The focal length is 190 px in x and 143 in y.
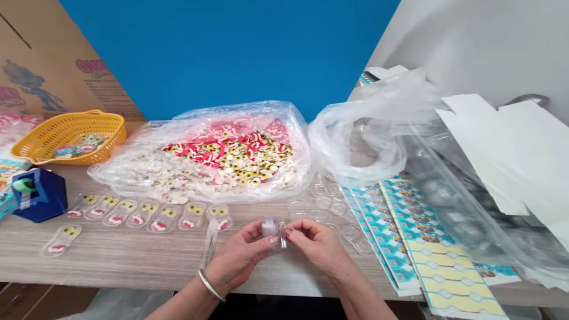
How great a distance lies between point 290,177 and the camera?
18.45 inches

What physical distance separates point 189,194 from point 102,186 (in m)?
0.23

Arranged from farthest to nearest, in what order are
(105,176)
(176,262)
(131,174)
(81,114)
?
(81,114), (131,174), (105,176), (176,262)

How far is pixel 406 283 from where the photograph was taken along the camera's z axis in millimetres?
377

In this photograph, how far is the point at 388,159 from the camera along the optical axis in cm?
57.9

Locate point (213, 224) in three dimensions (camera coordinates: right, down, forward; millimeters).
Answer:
(-157, 189, 396)

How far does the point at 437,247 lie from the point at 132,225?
65.6cm

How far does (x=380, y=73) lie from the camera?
1.04 meters

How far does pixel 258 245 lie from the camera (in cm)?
29.4

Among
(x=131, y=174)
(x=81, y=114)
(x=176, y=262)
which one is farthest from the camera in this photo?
(x=81, y=114)

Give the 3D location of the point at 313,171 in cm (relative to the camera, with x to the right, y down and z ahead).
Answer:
(7.6, 4.0, 51.6)

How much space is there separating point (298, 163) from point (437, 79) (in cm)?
84.9

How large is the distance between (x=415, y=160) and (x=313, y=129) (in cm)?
30.6

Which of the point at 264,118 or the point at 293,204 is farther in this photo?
the point at 264,118

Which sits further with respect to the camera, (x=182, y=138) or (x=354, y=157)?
(x=354, y=157)

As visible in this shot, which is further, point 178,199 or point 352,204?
point 352,204

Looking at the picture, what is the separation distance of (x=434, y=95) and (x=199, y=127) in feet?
2.25

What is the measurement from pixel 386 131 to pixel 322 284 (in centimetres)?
49.1

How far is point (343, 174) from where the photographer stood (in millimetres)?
497

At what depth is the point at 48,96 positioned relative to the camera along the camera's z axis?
1.622 feet

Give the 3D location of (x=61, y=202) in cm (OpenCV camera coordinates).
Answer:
(-52.9, 13.5, 36.9)

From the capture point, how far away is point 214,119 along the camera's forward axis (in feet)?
1.56

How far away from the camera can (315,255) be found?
0.28m
